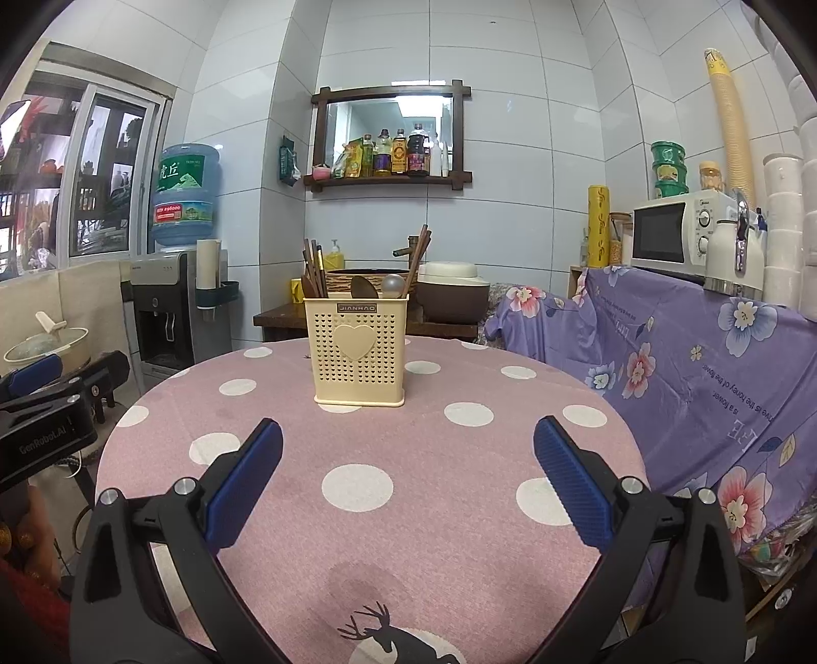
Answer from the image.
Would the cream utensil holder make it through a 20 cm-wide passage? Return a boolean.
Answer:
true
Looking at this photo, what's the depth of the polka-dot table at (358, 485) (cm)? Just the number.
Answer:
27.4
